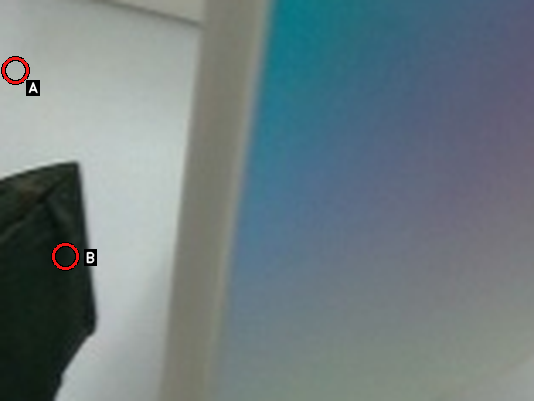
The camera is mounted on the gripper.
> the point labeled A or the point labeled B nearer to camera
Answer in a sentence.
Between the point labeled B and the point labeled A, the nearer to the camera turns out to be the point labeled B.
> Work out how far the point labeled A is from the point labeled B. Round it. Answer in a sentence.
The distance separating the point labeled A and the point labeled B is roughly 10 inches.
